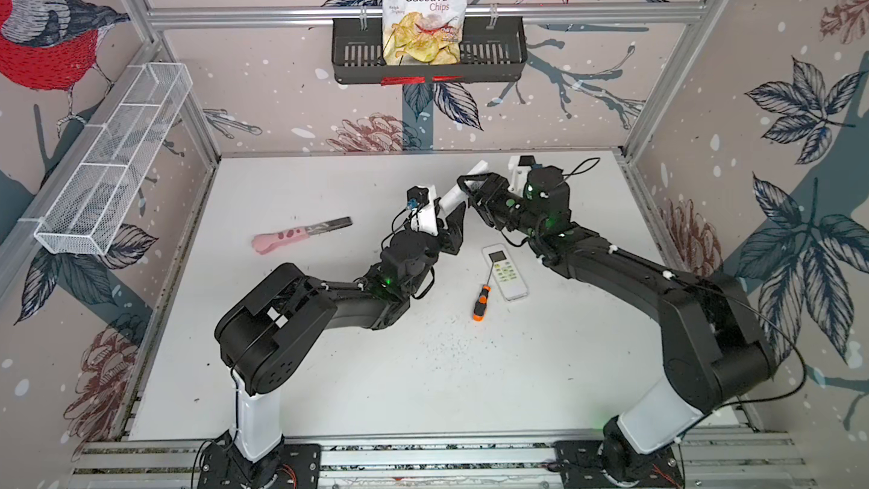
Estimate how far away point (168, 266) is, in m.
1.06
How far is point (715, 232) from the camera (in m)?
0.95
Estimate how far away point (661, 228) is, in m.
1.13
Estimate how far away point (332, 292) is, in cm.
57.2
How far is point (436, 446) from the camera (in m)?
0.78
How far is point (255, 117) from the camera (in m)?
1.18
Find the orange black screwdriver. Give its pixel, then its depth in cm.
(479, 310), 91.7 cm
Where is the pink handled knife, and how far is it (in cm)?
(271, 240), 102.3 cm
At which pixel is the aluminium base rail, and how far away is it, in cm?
(502, 470), 75.7 cm
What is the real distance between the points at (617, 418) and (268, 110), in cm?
102.4
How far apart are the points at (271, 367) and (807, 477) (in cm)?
92.0
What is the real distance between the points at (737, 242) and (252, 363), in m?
0.93
